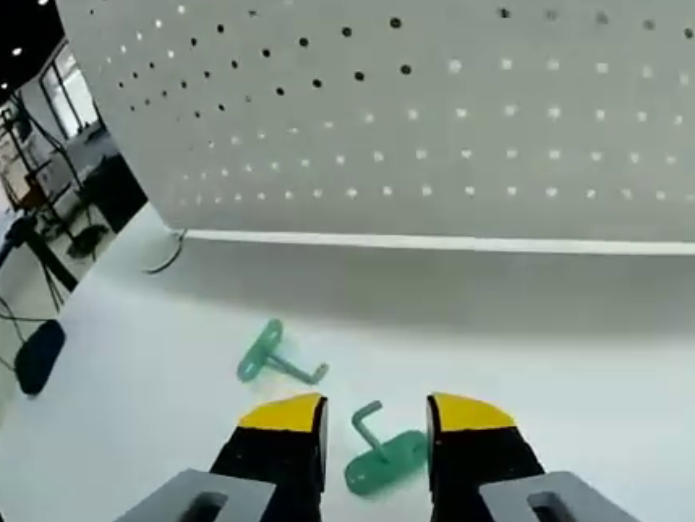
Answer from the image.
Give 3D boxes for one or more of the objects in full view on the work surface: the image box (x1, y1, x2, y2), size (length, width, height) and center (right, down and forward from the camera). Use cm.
- green plastic hook: [237, 318, 329, 386]; [4.3, 4.2, 1.8]; [-4.2, 6.4, 19.3] cm

